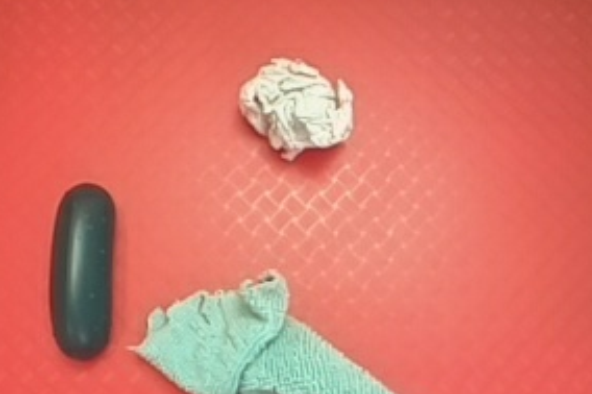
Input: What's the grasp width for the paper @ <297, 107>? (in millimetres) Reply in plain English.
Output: A grasp on the paper @ <297, 107> requires a jaw opening of about 47mm.
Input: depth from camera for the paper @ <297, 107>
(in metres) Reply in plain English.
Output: From where the picture was taken, the paper @ <297, 107> is about 0.286m away.
